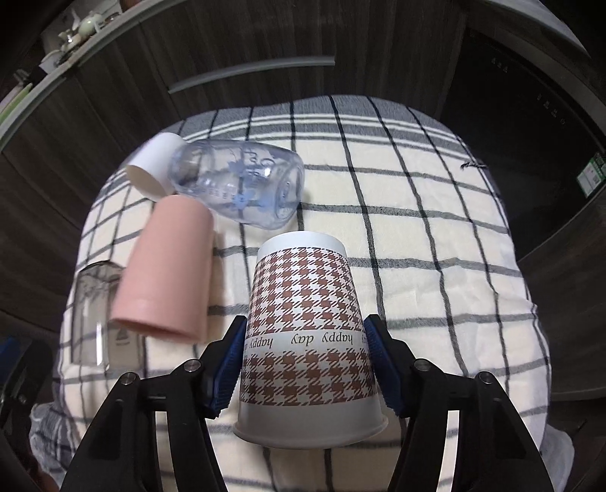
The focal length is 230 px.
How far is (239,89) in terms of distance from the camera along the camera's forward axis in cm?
62.3

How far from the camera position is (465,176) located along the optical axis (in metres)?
0.225

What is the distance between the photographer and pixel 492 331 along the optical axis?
151mm

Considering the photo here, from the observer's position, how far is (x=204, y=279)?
0.157 meters

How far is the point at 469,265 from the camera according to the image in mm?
180

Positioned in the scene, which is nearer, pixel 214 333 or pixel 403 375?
pixel 403 375

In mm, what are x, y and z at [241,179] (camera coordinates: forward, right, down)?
(167, -50, -62)

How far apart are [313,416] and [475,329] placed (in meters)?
0.167

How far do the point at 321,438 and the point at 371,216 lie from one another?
0.185 metres

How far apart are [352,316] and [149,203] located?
0.274 meters

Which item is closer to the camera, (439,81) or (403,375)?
(403,375)

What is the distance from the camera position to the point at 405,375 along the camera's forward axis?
70mm

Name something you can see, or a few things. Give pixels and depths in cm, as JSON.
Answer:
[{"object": "checked cloth", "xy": [436, 235], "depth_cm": 19.5}, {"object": "houndstooth paper cup", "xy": [305, 333], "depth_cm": 8.4}]

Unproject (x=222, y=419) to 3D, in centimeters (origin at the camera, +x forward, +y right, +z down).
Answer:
(14.1, -6.5, 12.3)

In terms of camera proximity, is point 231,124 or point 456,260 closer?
point 456,260

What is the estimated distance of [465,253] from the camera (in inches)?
7.29

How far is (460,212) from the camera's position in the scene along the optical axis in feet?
0.668

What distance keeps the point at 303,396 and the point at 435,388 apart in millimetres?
45
